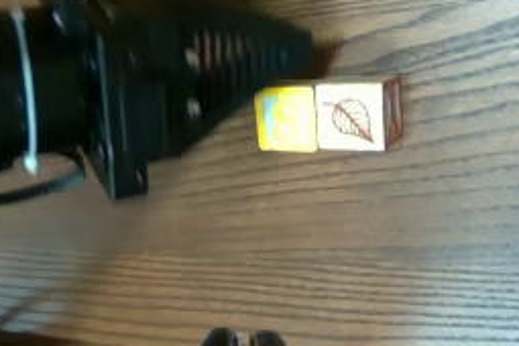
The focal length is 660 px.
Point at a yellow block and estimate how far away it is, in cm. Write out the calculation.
Location: (283, 104)
Edge pixels: (285, 86), (285, 149)
Size in pixels = 149 - 86 = 63 px
Actual size: about 2.9 cm
Depth = focal length * actual size / size in pixels = 660 * 2.9 / 63 = 30.4 cm
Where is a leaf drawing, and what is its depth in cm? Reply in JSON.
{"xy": [353, 123], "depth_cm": 28.8}
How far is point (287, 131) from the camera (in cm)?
30.4
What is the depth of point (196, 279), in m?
0.384
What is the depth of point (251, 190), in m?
0.355
